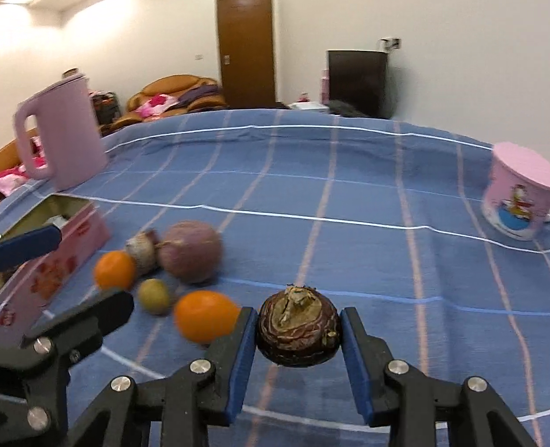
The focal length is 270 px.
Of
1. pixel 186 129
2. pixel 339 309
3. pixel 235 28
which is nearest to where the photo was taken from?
pixel 339 309

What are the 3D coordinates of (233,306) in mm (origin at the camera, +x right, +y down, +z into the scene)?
(-26, 51, 162)

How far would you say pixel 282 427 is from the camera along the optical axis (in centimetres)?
11.3

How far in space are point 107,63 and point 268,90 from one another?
9.087 feet

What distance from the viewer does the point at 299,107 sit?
6.938ft

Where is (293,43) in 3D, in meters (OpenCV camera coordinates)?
(0.196, -2.433, 3.075)

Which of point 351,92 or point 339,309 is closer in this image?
point 339,309

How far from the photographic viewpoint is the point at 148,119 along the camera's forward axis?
2888 millimetres

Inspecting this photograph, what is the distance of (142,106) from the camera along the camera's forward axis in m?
3.08

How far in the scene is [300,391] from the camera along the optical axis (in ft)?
0.43

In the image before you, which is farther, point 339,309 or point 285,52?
point 285,52

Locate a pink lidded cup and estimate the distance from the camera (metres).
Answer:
[521, 192], 0.191 metres

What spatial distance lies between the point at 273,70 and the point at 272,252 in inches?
178.61

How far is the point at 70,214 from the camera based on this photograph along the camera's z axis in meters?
0.31

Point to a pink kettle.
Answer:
(61,139)

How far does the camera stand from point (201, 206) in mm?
303

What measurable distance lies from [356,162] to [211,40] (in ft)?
14.17

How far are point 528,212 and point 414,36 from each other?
1441 mm

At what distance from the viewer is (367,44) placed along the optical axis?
61.49 inches

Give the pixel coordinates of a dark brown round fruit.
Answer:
(299, 329)
